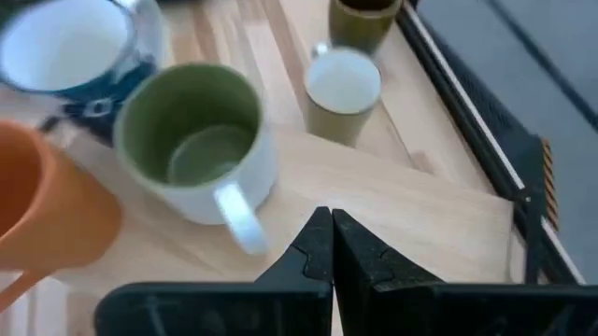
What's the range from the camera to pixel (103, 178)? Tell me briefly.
Approximately 0.264 meters.
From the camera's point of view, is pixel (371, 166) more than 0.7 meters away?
No
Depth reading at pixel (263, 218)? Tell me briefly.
0.257 meters from the camera.
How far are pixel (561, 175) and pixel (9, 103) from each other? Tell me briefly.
approx 1.786 meters
